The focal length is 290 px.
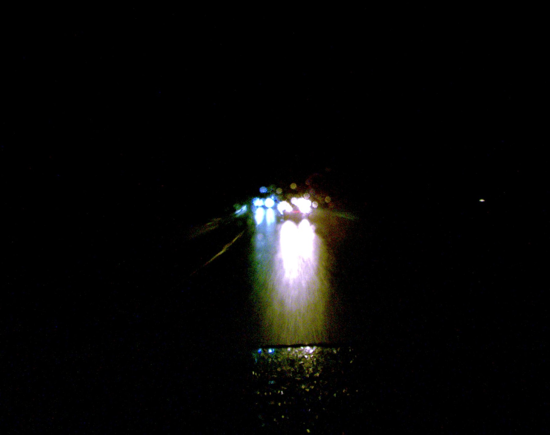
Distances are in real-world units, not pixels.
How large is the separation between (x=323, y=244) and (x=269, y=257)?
240 cm

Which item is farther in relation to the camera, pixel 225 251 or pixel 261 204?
pixel 261 204

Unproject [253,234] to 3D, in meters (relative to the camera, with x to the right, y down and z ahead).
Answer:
(-0.97, 0.74, 13.37)

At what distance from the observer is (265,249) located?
31.0 ft

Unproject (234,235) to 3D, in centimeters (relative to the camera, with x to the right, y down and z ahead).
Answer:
(-172, 75, 1286)

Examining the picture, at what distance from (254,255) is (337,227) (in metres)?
6.48

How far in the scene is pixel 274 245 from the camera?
1019 centimetres

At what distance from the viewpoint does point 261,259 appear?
315 inches

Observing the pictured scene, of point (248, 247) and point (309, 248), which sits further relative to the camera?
point (248, 247)

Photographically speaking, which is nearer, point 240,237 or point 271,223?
point 240,237

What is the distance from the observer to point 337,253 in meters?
8.32

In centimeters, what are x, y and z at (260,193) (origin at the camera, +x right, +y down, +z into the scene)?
(-340, -571, 6867)

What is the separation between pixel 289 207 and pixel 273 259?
12142 millimetres

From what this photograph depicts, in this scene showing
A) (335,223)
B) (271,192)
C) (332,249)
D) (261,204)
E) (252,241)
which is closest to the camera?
(332,249)

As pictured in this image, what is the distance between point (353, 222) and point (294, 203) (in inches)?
280

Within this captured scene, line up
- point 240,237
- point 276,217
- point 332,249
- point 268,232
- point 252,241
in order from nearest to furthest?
point 332,249, point 252,241, point 240,237, point 268,232, point 276,217

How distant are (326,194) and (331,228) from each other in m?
49.2

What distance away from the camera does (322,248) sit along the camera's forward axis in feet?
29.8

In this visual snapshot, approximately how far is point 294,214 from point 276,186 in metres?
42.6

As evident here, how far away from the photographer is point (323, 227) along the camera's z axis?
14166 mm

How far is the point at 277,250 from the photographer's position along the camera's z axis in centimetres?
918

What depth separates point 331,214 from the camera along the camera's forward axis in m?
21.5

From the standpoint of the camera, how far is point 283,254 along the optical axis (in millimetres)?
8526
